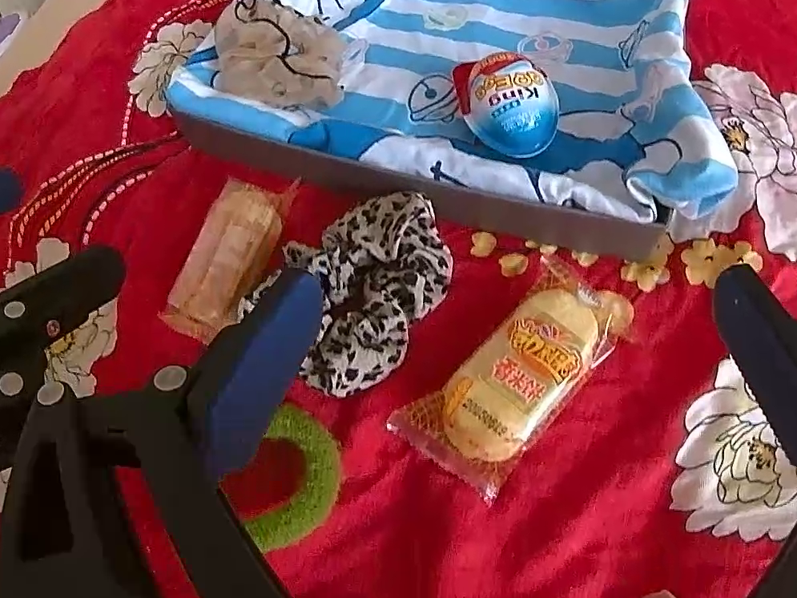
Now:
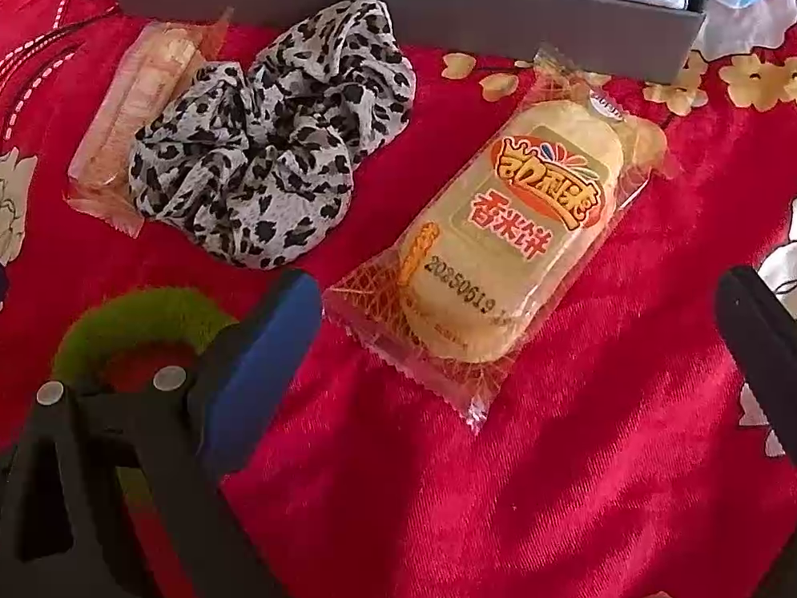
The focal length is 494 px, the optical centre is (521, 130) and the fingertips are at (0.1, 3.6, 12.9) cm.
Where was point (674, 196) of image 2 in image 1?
[635, 355]
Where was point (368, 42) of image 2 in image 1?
[418, 233]
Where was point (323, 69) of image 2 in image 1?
[384, 252]
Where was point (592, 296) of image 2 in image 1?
[571, 422]
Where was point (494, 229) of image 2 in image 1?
[508, 383]
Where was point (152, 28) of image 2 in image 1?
[232, 185]
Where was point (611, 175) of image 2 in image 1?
[588, 346]
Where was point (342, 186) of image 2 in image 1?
[400, 340]
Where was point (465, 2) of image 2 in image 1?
[491, 206]
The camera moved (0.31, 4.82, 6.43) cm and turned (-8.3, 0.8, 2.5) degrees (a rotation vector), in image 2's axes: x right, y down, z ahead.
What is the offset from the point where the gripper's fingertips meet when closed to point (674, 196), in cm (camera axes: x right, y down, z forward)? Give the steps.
In image 1: (635, 355)
Lens distortion: too large to triangulate
Depth by eye ~ 15.5 cm
Right of the camera ~ 5.0 cm
Down from the camera ~ 2.2 cm
Offset = (right, down, depth) - fingertips = (5.0, 2.2, 15.5) - (0.1, 3.6, 12.9) = (4.9, -1.4, 2.6) cm
Between the fingers? no
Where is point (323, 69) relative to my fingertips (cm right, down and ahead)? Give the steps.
In image 1: (384, 252)
Lens distortion: too large to triangulate
Depth by eye ~ 15.7 cm
Right of the camera ~ -6.7 cm
Down from the camera ~ -2.1 cm
Offset = (right, down, depth) - fingertips = (-6.7, -2.1, 15.7) - (0.1, 3.6, 12.9) = (-6.8, -5.7, 2.8) cm
Between the fingers? no
